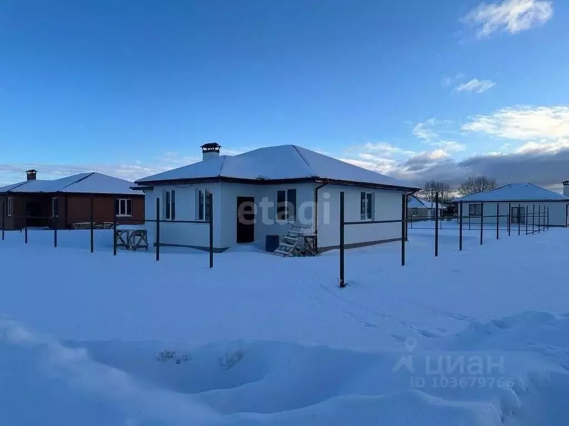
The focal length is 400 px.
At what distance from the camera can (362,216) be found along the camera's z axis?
16.9m

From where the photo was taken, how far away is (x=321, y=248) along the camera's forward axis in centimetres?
1488

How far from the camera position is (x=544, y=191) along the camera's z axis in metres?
35.9

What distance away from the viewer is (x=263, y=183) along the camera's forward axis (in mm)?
15219

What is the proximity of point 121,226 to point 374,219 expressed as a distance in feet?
34.3

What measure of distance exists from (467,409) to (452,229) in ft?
104

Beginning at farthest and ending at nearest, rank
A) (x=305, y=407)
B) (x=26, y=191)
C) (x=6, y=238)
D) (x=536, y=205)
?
(x=536, y=205) → (x=26, y=191) → (x=6, y=238) → (x=305, y=407)

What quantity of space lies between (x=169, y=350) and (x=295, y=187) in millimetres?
10638

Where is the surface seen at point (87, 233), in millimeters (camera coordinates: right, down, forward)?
(-11086, 1141, 22672)

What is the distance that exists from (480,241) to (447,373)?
637 inches

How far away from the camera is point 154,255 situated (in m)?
13.2

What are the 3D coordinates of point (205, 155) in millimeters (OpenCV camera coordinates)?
(-3609, -2621, 18359)

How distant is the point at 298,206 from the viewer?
580 inches

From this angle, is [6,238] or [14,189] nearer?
[6,238]

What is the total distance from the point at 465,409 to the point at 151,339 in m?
3.62

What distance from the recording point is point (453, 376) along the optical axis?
3.44 metres

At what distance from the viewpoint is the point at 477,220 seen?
39531mm

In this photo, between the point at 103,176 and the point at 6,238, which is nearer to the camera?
the point at 6,238

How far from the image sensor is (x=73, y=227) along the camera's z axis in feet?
87.4

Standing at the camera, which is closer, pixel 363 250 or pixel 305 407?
pixel 305 407

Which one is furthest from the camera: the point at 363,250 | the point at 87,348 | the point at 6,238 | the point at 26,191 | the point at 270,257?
the point at 26,191

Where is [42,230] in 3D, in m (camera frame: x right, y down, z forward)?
(-15.82, 1.14, 26.33)

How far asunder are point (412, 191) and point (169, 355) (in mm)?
17505
